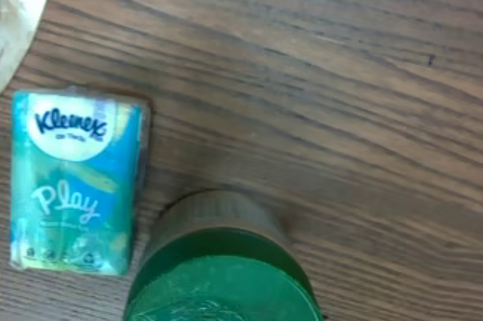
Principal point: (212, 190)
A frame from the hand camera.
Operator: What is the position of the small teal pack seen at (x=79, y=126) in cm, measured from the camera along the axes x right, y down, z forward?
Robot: (-5.3, -2.5, 19.2)
